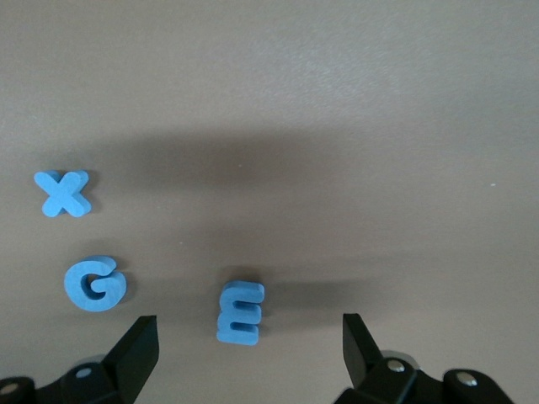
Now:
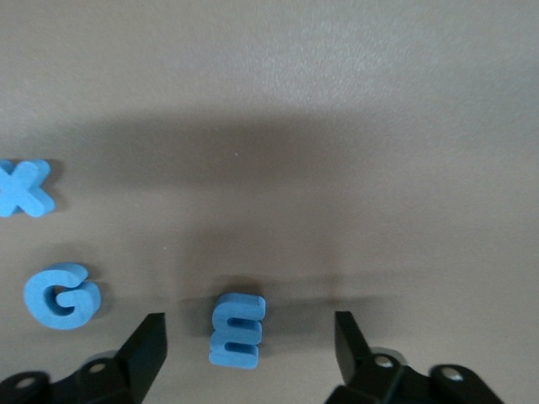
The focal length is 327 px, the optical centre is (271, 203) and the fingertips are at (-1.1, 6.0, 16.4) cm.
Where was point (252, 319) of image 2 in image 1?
[253, 302]
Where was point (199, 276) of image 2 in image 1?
[209, 266]
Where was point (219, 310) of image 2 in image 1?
[225, 294]
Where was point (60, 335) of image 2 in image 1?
[92, 317]
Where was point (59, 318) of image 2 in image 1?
[92, 302]
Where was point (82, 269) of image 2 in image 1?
[112, 261]
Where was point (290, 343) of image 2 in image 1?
[286, 323]
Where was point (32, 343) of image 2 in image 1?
[67, 325]
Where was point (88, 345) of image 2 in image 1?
[115, 327]
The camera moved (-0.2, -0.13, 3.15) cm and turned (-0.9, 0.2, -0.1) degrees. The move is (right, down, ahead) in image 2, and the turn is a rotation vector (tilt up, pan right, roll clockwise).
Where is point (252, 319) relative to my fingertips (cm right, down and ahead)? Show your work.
Match in image 1: (253, 302)
Lens distortion: small
With the camera's turn undone = (253, 302) rotated by (0.9, -0.2, 0.1) degrees = (252, 296)
Disparity in y = 296 - 319 = -23 px
Pixels from centre = 296 - 203 = 93 px
Depth = (focal length * move down - pixels from centre * move ahead) / disparity = (327 * (-0.13) - 93 * 3.15) / (-23) = (-42.51 - 292.95) / (-23) = -335.46 / (-23) = 14.6 cm
Right of the camera = (x - centre x) * depth / focal length = (252 - 271) * 14.6 / 327 = -0.8 cm
Down from the camera = (y - centre y) * depth / focal length = (319 - 203) * 14.6 / 327 = 5.2 cm
Offset = (right, down, depth) - fingertips = (-0.8, 5.2, 14.6) - (-1.1, 6.0, 16.4) = (0.3, -0.8, -1.8) cm
Would closing now pinch that exact spot? yes
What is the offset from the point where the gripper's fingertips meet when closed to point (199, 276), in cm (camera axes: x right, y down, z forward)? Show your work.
Match in image 1: (209, 266)
Lens distortion: small
With the camera's turn undone = (209, 266) rotated by (0.9, -0.2, 0.1) degrees = (208, 261)
Disparity in y = 261 - 276 = -15 px
Pixels from centre = 261 - 203 = 58 px
Depth = (focal length * move down - pixels from centre * move ahead) / disparity = (327 * (-0.13) - 58 * 3.15) / (-15) = (-42.51 - 182.7) / (-15) = -225.21 / (-15) = 15.0 cm
Right of the camera = (x - centre x) * depth / focal length = (199 - 271) * 15.0 / 327 = -3.3 cm
Down from the camera = (y - centre y) * depth / focal length = (276 - 203) * 15.0 / 327 = 3.3 cm
Offset = (right, down, depth) - fingertips = (-3.3, 3.3, 15.0) - (-1.1, 6.0, 16.4) = (-2.2, -2.7, -1.4) cm
Would closing now pinch that exact spot? no
